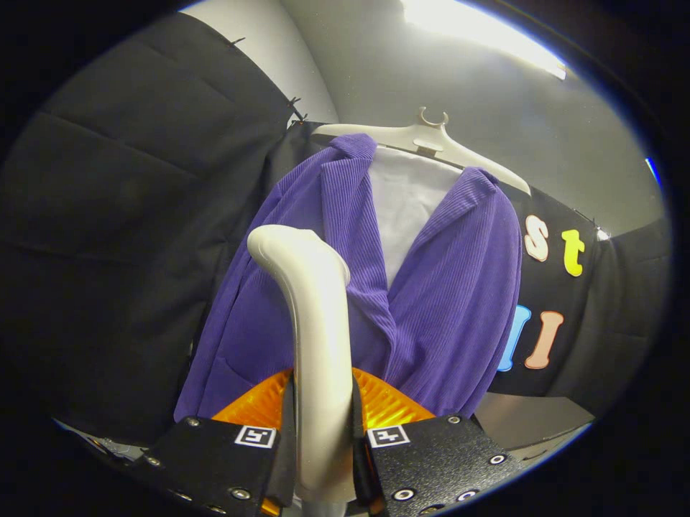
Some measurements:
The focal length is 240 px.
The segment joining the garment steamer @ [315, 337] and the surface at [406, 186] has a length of 25.2 centimeters.
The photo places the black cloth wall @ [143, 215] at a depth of 47.4 centimeters.
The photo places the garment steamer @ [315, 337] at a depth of 11.5 centimeters.
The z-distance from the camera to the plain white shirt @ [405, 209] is 27.7 centimeters.
